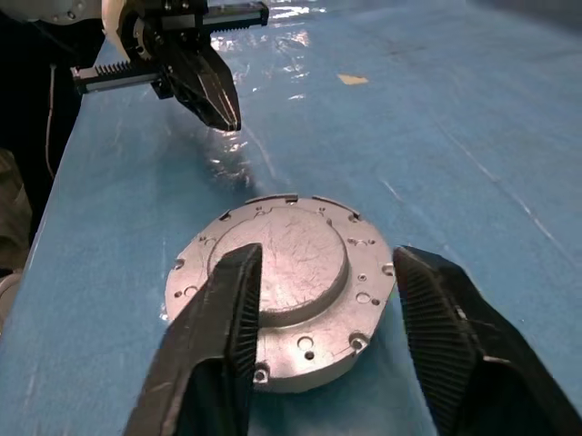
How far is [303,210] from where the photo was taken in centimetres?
16.4

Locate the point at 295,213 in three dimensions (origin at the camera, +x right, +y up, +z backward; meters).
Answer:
(0.005, 0.003, -0.163)

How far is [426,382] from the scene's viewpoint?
0.266 feet

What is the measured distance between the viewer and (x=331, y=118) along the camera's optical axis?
1.030ft

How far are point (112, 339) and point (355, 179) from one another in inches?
6.98

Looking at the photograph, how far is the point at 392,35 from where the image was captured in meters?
0.444

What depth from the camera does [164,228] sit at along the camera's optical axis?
234 millimetres

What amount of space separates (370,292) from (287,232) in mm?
42

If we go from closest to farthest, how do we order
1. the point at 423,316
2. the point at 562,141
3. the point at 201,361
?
the point at 201,361 → the point at 423,316 → the point at 562,141

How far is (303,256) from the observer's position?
14.3cm

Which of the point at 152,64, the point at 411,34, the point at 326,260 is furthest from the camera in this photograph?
the point at 411,34

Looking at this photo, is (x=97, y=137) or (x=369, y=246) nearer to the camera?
(x=369, y=246)

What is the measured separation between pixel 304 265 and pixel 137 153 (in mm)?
222

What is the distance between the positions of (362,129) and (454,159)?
7.7cm

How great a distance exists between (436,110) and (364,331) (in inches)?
9.86

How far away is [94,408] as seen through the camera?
0.159m

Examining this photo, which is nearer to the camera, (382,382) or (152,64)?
(382,382)

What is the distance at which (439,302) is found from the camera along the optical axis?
75 mm

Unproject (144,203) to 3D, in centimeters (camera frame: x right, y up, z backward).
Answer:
(-9.9, 1.1, -25.4)

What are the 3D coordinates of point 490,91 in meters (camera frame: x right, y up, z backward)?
(0.188, 0.117, -0.323)

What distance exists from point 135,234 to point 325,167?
13.9 cm

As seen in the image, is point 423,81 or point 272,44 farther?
point 272,44

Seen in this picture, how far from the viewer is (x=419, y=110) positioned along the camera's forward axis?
310 mm
